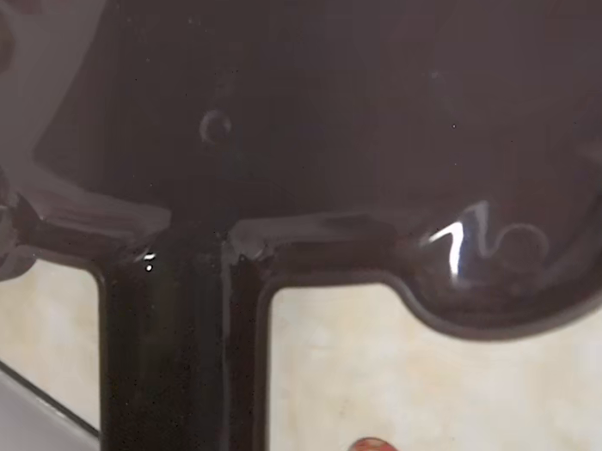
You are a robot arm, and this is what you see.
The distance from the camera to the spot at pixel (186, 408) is 9.0 cm.
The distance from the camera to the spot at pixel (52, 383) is 50.1 cm.
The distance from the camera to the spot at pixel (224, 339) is 8.9 cm.
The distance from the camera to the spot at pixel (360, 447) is 36.6 cm.
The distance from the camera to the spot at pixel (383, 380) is 35.3 cm.
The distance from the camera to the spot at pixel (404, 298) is 8.4 cm.
